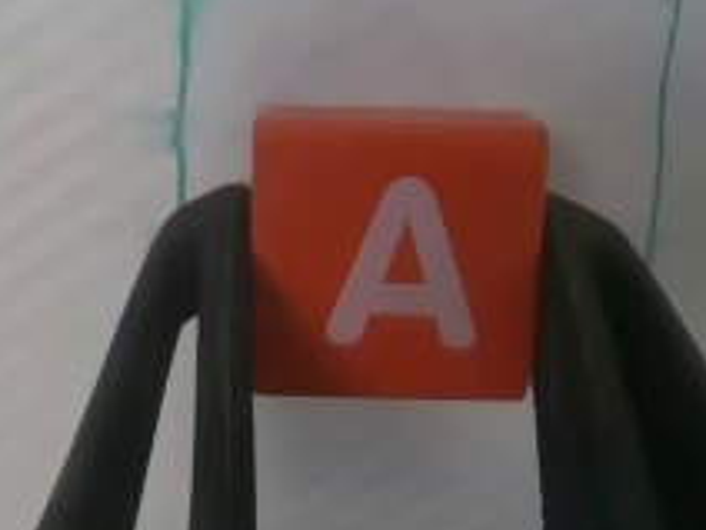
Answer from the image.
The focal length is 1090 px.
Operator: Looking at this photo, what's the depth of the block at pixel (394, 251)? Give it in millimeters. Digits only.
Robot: 112
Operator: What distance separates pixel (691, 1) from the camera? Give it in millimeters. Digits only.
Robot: 125
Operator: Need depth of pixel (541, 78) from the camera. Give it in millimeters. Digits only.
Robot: 127
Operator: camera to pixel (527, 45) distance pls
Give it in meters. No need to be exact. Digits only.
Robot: 0.13
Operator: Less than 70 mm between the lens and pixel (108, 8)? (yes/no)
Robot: No.
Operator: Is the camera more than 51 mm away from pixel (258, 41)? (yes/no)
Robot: Yes.
